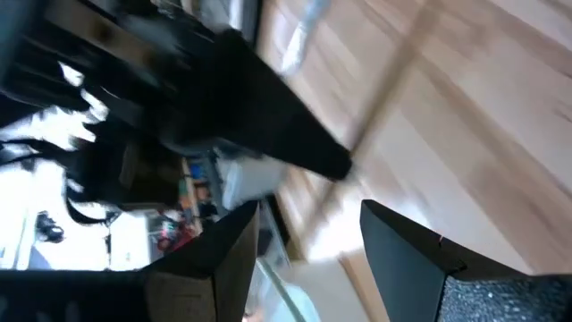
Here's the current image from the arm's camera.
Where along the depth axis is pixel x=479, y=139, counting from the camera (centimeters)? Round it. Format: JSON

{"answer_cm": 17}

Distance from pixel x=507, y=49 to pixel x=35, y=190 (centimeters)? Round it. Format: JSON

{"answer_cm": 407}

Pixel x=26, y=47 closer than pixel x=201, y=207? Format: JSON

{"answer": true}

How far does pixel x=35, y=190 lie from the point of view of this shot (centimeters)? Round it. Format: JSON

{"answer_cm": 307}

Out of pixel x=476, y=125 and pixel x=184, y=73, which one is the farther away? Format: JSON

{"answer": "pixel x=476, y=125"}

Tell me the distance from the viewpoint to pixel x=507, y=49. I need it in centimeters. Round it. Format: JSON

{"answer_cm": 15}

